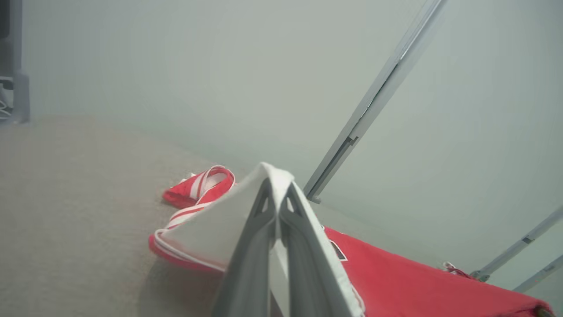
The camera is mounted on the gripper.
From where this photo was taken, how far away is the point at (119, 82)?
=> Relative to the camera, the point at (119, 82) sits at a depth of 608 mm.
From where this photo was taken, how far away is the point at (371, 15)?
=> Relative to the camera, the point at (371, 15) sits at a depth of 549 mm.
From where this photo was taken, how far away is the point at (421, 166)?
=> Relative to the camera, the point at (421, 166) sits at a depth of 752 mm.
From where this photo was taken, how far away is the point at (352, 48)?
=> Relative to the camera, the point at (352, 48) sits at a depth of 585 mm.
